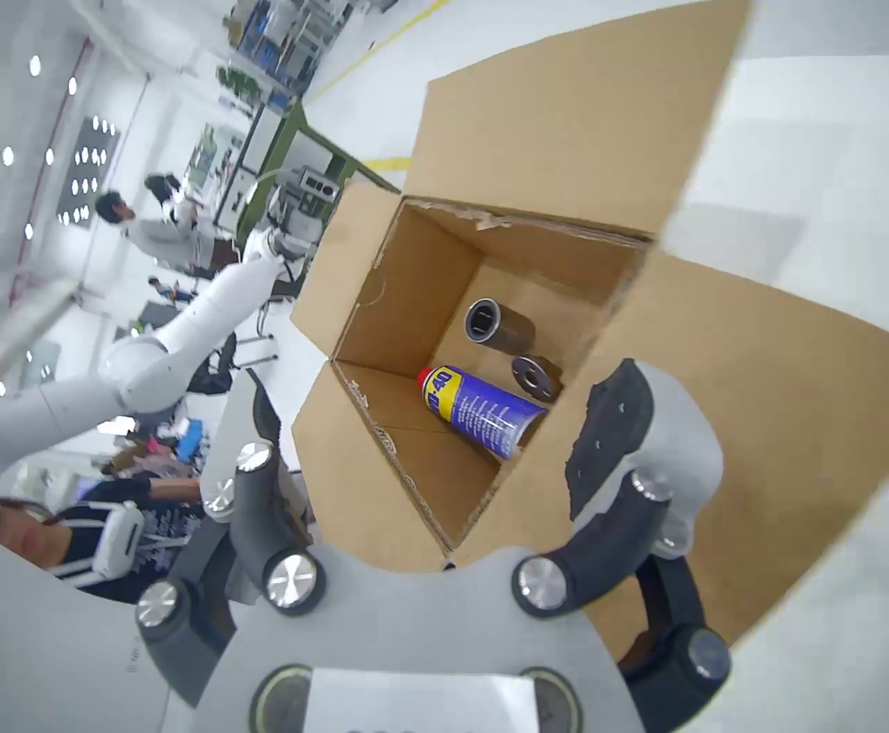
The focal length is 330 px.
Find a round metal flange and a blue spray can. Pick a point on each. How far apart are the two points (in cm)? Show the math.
Round metal flange: pixel (534, 375), depth ≈ 34.8 cm
Blue spray can: pixel (479, 412), depth ≈ 34.6 cm
Difference in the image plane ≈ 7.0 cm
Depth difference = 34.8 - 34.6 = 0.2 cm
Straight-line distance = √(difference in the image plane² + depth difference²) = √(7.0² + 0.2²) = 7.0 cm
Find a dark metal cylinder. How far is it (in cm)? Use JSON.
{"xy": [501, 327], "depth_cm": 35.4}
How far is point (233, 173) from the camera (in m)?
1.630
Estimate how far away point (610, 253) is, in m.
0.206
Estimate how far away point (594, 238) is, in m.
0.197
